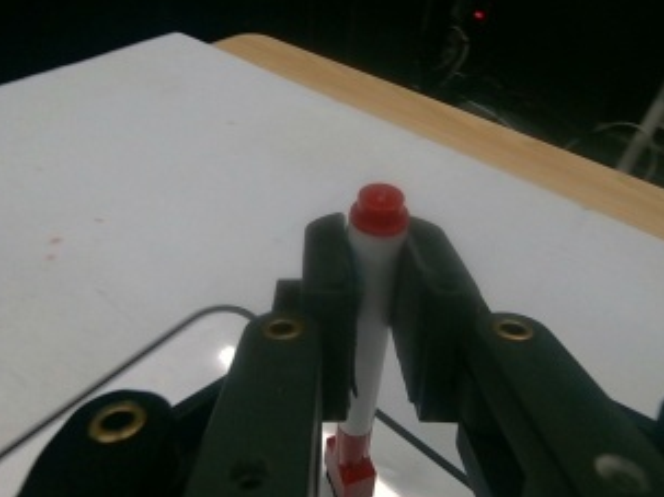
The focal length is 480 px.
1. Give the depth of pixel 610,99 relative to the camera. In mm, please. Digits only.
1416
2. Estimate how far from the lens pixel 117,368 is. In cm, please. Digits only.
19.1
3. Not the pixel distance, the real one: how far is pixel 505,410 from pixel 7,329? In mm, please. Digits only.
214
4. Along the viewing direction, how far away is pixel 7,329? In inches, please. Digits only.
8.0
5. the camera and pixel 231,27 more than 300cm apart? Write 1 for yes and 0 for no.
0
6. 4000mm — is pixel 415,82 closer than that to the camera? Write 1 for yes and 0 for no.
1
